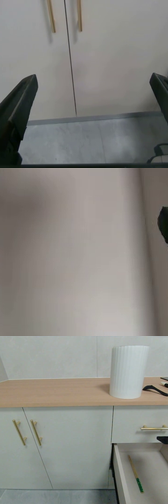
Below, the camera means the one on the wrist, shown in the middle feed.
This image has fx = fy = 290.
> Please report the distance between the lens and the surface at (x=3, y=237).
39.8 centimetres.
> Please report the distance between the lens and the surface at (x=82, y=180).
43.2 centimetres.
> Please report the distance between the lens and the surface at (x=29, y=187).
42.0 centimetres.
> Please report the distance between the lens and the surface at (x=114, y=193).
43.1 centimetres.
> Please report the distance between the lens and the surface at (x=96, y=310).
39.5 centimetres.
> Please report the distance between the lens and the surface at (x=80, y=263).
40.5 centimetres.
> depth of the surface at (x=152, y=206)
39.6 centimetres.
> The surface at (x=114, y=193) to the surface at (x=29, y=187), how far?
12.5 centimetres.
